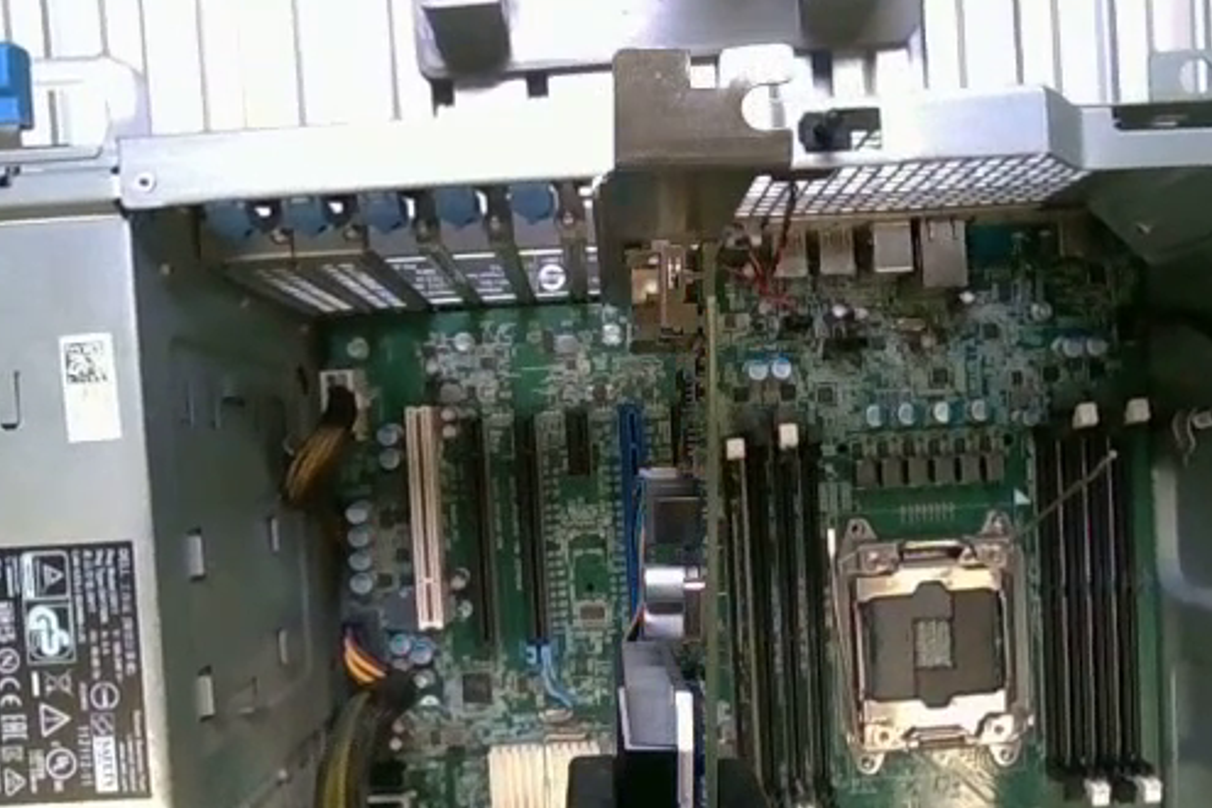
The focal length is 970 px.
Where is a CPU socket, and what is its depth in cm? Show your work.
Location: (931, 615)
Edges: (925, 539), (939, 745)
Apparent span = √((939 − 925)² + (745 − 539)²) = 206 px
Real span ≈ 8.2 cm
Depth = focal length × real span ÷ apparent span = 970 × 8.2 ÷ 206 = 38.6 cm
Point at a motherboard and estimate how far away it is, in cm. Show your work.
Location: (916, 429)
Edges: (338, 586), (1151, 568)
Apparent span = √((1151 − 338)² + (586 − 568)²) = 813 px
Real span ≈ 32.2 cm
Depth = focal length × real span ÷ apparent span = 970 × 32.2 ÷ 813 = 38.4 cm
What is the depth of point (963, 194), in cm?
30.9
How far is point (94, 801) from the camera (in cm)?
24.0
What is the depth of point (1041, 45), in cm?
39.5
